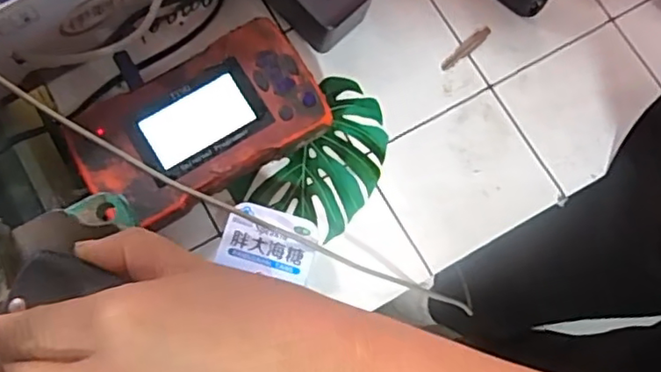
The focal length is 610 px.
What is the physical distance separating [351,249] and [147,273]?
246 millimetres

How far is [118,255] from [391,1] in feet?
1.140

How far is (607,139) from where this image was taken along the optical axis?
47.8 cm

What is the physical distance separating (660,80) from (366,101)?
0.236 m

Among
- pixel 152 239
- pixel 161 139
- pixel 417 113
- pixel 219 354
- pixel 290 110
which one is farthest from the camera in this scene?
pixel 161 139

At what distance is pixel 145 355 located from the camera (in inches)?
6.91

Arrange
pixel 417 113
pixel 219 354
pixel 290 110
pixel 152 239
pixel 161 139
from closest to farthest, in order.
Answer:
pixel 219 354 → pixel 152 239 → pixel 290 110 → pixel 417 113 → pixel 161 139

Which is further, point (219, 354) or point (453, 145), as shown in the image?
point (453, 145)

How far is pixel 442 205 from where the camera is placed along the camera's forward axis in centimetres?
45.7

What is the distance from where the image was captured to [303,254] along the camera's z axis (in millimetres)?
417

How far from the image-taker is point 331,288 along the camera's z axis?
44.0 cm

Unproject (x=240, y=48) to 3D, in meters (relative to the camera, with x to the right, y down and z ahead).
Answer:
(-0.065, -0.099, 0.436)

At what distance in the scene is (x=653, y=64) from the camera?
19.64 inches

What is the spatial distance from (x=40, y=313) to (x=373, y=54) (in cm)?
34.3

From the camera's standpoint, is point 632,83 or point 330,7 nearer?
point 330,7

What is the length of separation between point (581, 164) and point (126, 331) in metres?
0.394

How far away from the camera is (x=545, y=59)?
0.492 meters

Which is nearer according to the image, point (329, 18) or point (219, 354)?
point (219, 354)

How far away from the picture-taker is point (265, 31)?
1.448ft

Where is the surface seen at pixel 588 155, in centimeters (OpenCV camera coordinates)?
(19.6, -2.3, 47.6)

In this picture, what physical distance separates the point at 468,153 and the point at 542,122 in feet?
0.218

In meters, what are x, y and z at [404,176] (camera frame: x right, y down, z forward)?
(0.055, -0.007, 0.458)

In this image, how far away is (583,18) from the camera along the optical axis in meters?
0.500
